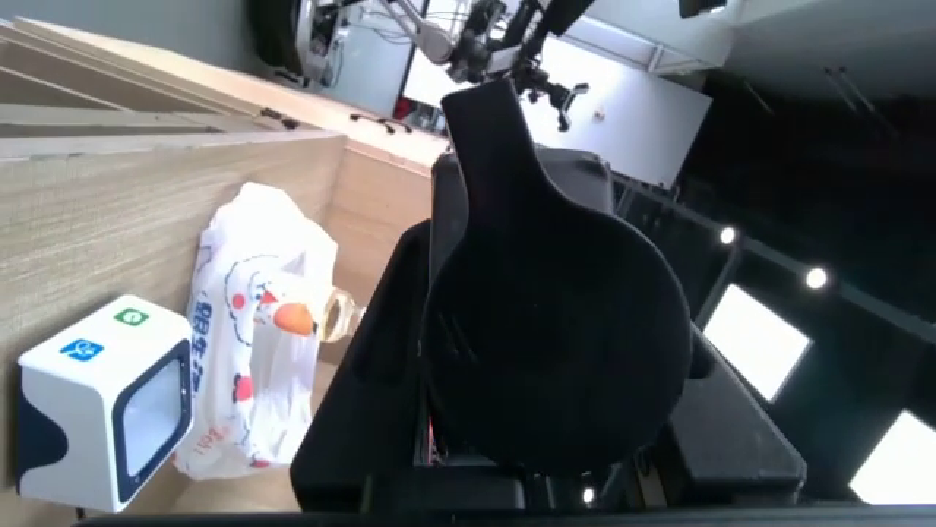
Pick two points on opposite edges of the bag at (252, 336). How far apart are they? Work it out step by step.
Actual size ≈ 32.7 cm
Opposite edges: (231, 476), (276, 190)
Apparent size = √((276 − 231)² + (476 − 190)²) = 290 px
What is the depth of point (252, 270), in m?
0.447
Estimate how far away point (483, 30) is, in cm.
190.9
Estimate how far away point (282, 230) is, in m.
0.498
